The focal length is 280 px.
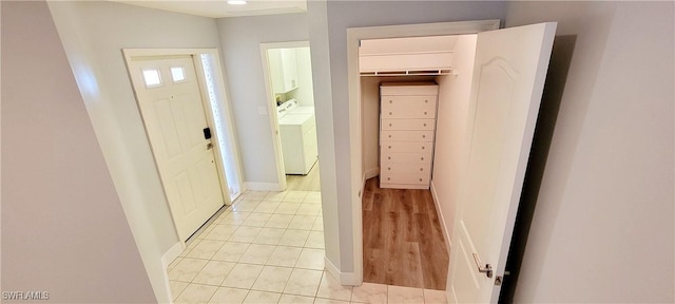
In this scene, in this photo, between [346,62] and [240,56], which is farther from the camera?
[240,56]

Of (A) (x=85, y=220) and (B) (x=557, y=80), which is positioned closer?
(A) (x=85, y=220)

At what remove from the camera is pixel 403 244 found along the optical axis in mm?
2838

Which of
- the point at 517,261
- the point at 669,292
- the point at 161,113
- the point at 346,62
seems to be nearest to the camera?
the point at 669,292

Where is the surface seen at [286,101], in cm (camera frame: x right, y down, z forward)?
(-95, -93, 511)

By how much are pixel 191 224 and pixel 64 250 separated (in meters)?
2.41

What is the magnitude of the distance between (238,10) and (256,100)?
3.55 feet

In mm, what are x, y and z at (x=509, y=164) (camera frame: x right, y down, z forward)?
(671, 47, 1074)

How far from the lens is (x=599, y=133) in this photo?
77 centimetres

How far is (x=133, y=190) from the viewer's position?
35.9 inches

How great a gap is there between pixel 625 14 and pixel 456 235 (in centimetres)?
152

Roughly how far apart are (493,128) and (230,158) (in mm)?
3303

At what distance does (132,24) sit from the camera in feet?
7.16

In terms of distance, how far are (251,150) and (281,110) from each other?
1159mm

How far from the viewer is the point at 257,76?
3.39 metres

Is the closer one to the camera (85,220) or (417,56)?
(85,220)

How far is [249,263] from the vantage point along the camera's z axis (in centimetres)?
261

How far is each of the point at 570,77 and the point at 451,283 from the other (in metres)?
1.61

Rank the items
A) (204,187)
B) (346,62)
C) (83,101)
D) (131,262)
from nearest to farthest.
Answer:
(83,101)
(131,262)
(346,62)
(204,187)

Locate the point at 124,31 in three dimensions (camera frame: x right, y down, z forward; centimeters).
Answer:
(-164, -93, 213)

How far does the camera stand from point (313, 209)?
11.5ft

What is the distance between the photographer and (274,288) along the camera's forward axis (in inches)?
91.0

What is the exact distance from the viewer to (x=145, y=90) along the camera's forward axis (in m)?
2.41
